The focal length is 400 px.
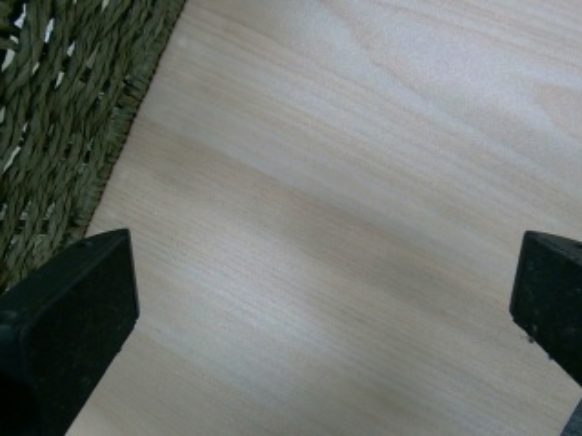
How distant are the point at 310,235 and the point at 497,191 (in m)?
0.067

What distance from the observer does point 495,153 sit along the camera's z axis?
0.446 ft

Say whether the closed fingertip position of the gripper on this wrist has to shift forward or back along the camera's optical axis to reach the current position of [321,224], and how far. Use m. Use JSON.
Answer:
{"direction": "forward", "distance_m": 0.035}

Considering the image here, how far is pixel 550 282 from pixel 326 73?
0.331ft

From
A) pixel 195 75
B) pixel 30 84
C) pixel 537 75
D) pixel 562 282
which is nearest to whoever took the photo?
pixel 562 282

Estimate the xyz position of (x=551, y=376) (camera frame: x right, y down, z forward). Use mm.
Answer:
(89, 54, 135)

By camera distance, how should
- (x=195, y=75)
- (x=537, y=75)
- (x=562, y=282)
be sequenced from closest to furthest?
(x=562, y=282) < (x=537, y=75) < (x=195, y=75)

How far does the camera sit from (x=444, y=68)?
138 millimetres

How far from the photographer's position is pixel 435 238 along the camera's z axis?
14.0cm

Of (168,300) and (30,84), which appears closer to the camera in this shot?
(30,84)

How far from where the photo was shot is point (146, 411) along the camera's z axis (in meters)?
0.163

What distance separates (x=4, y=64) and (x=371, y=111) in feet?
0.364

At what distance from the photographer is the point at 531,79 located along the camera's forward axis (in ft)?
0.437

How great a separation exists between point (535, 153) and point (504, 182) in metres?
0.014

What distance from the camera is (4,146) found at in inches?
4.29

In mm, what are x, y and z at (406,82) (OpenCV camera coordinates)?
(41, -48, 141)

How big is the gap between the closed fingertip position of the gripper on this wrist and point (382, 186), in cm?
4.3

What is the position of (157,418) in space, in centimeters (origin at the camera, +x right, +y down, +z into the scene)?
(-5.5, 8.3, 16.2)

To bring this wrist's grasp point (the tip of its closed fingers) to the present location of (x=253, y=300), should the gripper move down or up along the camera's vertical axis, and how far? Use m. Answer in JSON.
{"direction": "down", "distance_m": 0.026}

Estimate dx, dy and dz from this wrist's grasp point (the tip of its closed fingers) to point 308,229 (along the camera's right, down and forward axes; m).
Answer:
(-0.002, -0.002, 0.036)

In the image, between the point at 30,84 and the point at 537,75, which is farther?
the point at 537,75

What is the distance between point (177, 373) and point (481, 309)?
119 millimetres

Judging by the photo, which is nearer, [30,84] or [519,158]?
[30,84]

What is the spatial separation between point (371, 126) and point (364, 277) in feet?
0.180

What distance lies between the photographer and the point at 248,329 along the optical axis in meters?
0.154

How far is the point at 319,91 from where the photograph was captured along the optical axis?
0.481 ft

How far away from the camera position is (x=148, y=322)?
0.161m
